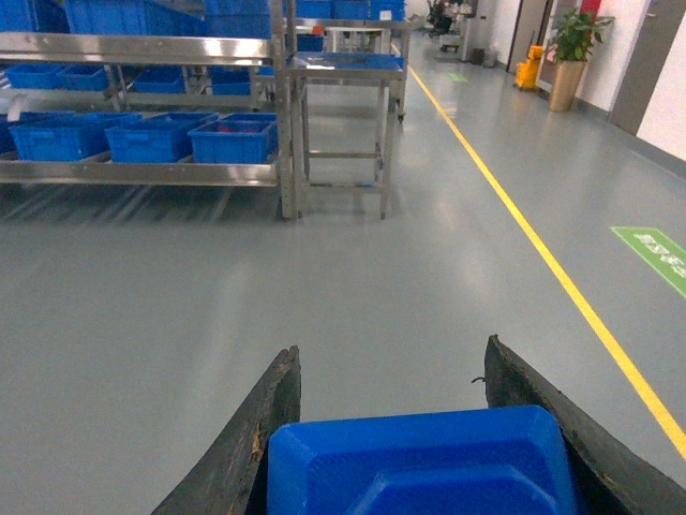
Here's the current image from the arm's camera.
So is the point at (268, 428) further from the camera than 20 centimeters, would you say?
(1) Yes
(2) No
2
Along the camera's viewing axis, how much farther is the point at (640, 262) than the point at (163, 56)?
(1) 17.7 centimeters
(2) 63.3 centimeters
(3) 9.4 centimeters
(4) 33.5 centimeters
4
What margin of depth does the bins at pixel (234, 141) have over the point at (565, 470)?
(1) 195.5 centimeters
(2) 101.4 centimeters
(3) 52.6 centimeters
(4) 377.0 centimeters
1
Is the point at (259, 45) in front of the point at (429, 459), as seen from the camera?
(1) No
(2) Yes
1
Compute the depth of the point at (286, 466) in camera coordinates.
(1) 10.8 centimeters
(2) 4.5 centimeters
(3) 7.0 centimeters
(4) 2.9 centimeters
3
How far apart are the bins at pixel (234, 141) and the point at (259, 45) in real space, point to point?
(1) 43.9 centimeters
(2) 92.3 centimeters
1
